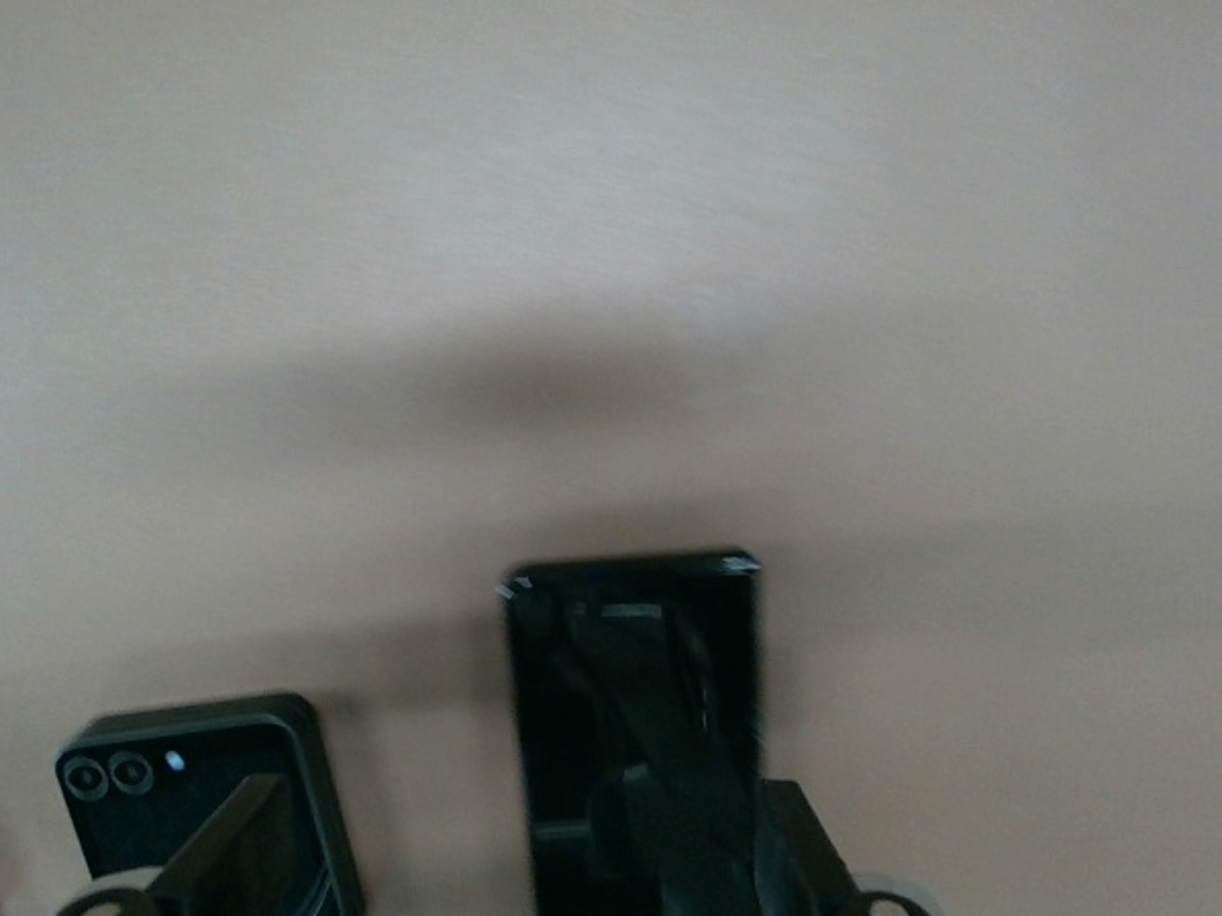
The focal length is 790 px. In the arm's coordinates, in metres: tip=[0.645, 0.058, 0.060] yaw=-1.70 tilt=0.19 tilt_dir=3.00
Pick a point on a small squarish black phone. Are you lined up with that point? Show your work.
Small squarish black phone: pixel (164, 784)
Where the gripper would land: (538, 664)
Gap right in the picture ≈ -0.109 m
Gap up in the picture ≈ -0.033 m
Picture right, in the arm's axes = (cos(yaw), sin(yaw)) = (cos(-1.70), sin(-1.70)) = (-0.129, -0.992)
Picture up, in the arm's axes = (-sin(yaw), cos(yaw)) = (0.992, -0.129)
Move = gap right * picture right + gap up * picture up = -0.109 * (-0.129, -0.992) + (-0.033) * (0.992, -0.129) = (-0.019, 0.112) m
New position = tip + move = (0.645, 0.058) + (-0.019, 0.112) = (0.626, 0.170) m
Length of the move = sqrt((-0.019)^2 + 0.112^2) = 0.114 m
Lined up (within 0.02 m)? 0.114 >= 0.02, so no
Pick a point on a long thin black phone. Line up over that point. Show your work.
Long thin black phone: pixel (621, 696)
Where the gripper would land: (538, 664)
Gap right in the picture ≈ 0.023 m
Gap up in the picture ≈ -0.010 m
Picture right, in the arm's axes = (cos(yaw), sin(yaw)) = (cos(-1.70), sin(-1.70)) = (-0.129, -0.992)
Picture up, in the arm's axes = (-sin(yaw), cos(yaw)) = (0.992, -0.129)
Move = gap right * picture right + gap up * picture up = 0.023 * (-0.129, -0.992) + (-0.010) * (0.992, -0.129) = (-0.013, -0.022) m
New position = tip + move = (0.645, 0.058) + (-0.013, -0.022) = (0.632, 0.036) m
Length of the move = sqrt((-0.013)^2 + (-0.022)^2) = 0.026 m
Already lined up (within 0.02 m)? 0.026 >= 0.02, so no
